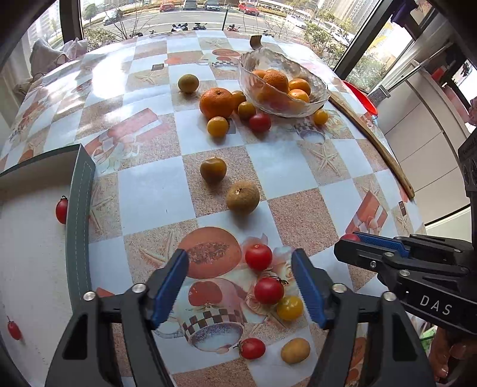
From this vantage point, how far off is the red tomato seen at <259, 255>? [mm] Leave out the unit.
136
How wide do my fingers need to spread to hold the red tomato seen at <259, 255>? [mm] Leave out the unit.
21
